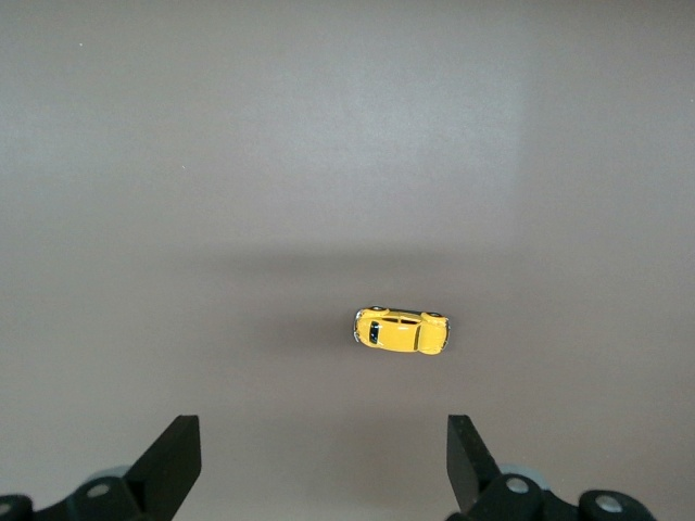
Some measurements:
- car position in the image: <399, 329>
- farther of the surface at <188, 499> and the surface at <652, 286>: The surface at <188, 499>.
